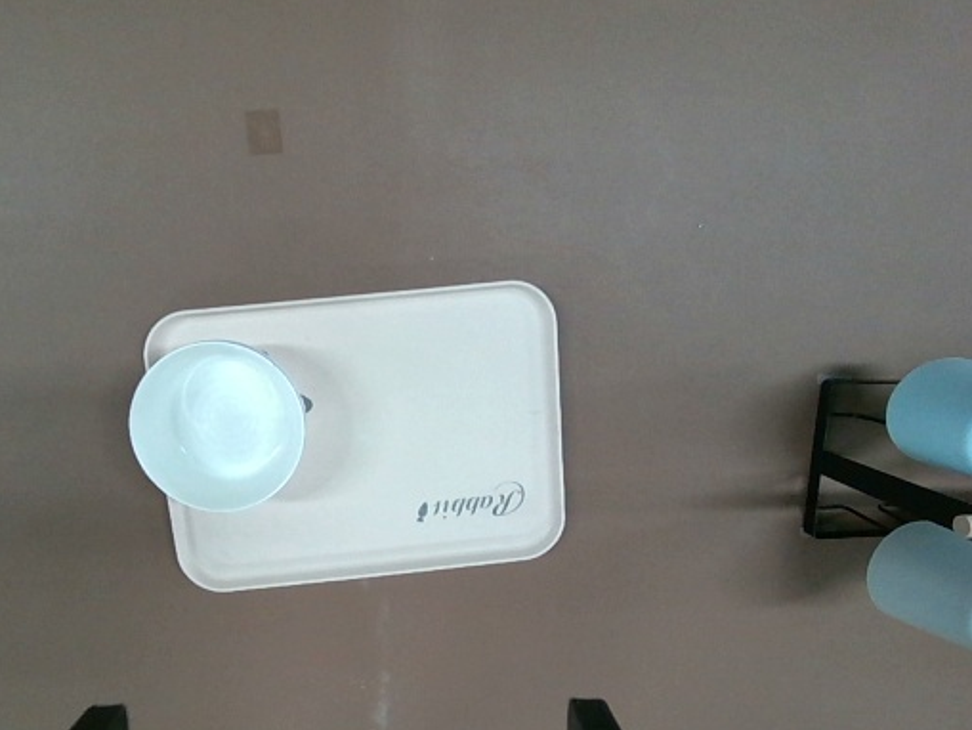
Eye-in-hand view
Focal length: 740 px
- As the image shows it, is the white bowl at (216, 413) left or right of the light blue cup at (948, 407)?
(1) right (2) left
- 2
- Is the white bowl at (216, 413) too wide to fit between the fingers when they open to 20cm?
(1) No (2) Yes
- 1
